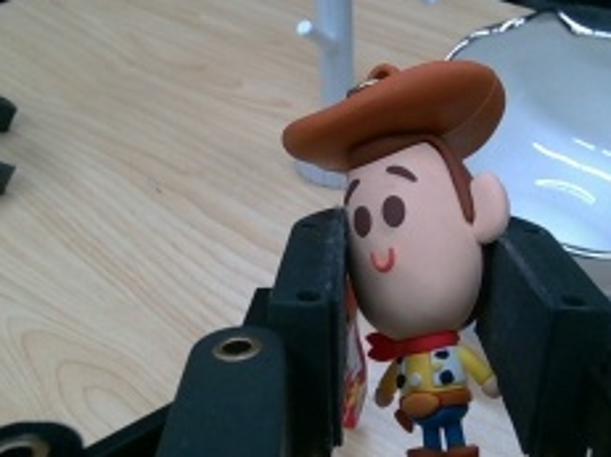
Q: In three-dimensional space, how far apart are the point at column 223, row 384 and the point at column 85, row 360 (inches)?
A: 9.5
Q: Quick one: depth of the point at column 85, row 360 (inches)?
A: 11.1
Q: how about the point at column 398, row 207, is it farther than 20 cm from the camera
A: No
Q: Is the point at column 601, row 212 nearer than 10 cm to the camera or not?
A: No
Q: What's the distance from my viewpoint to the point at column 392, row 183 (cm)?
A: 9.5
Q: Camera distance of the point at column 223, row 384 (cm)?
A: 6.4
